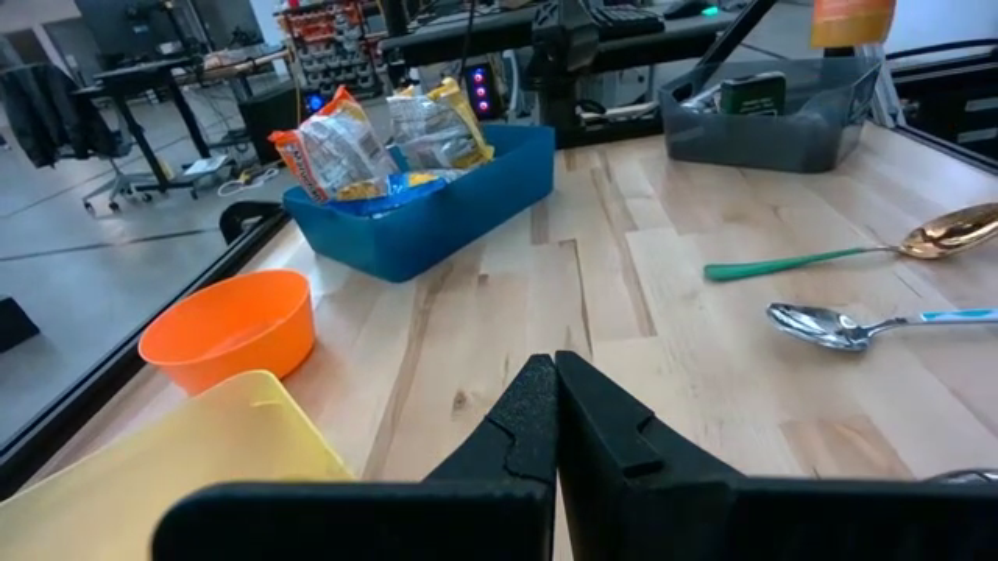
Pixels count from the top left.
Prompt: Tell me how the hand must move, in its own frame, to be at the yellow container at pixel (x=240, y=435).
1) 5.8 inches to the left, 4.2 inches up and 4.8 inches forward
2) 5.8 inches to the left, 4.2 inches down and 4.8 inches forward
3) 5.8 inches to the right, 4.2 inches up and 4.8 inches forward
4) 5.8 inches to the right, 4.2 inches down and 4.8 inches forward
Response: 2

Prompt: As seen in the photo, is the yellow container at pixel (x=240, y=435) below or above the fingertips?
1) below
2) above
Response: 1

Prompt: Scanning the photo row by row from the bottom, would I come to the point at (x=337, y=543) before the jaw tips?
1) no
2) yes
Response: 2

